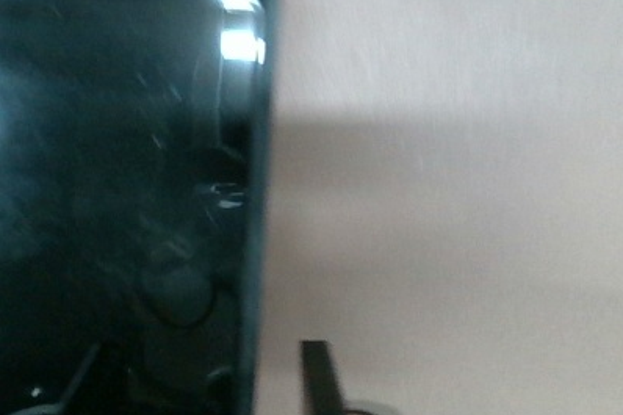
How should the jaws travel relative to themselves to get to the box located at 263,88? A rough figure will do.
Right by 14 mm, up by 76 mm, forward by 4 mm.

